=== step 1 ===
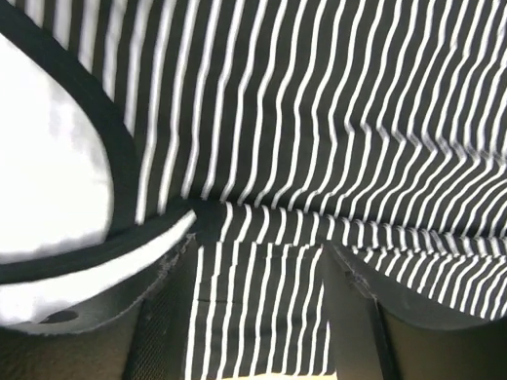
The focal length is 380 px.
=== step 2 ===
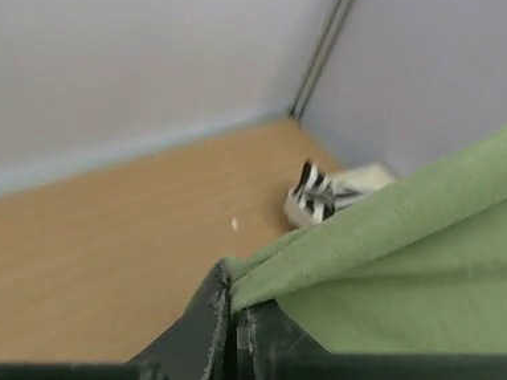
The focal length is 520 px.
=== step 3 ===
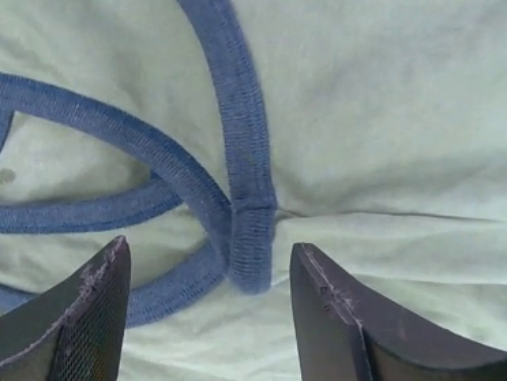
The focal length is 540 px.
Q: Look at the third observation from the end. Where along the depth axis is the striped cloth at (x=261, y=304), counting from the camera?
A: That's 22.1 cm.
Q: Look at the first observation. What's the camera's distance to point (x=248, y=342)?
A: 22.7 cm from the camera.
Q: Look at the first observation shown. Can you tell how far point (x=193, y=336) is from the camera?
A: Depth: 21.7 cm.
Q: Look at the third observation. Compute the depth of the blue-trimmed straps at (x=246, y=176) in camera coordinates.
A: 21.9 cm.
